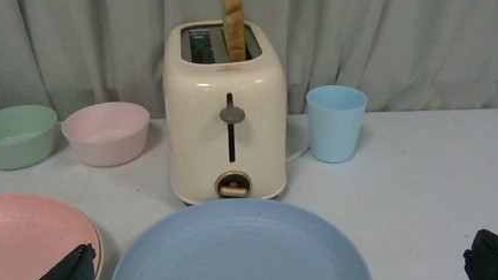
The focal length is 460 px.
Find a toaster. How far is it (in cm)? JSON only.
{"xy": [223, 104], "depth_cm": 44.9}
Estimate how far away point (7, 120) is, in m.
0.660
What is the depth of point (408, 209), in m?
0.522
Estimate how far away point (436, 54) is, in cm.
66.0
